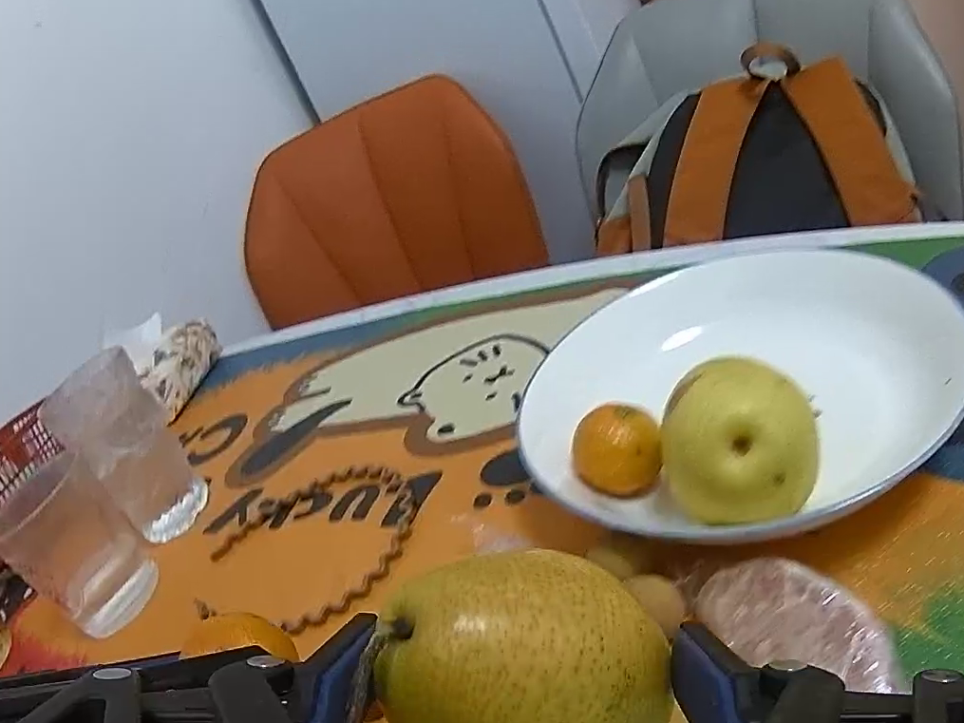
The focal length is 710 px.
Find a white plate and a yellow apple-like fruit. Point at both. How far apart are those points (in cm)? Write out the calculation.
White plate: at (878, 344), depth ≈ 30.5 cm
Yellow apple-like fruit: at (740, 426), depth ≈ 22.5 cm
Offset in the image plane ≈ 10.5 cm
Depth offset = 30.5 − 22.5 = 8.0 cm
Total distance = √(offset in the image plane² + depth offset²) = √(10.5² + 8.0²) = 13.2 cm
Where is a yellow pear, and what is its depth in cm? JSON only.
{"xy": [519, 670], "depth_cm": 12.0}
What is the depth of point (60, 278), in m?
0.79
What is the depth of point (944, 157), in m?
0.59
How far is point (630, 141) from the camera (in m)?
0.78
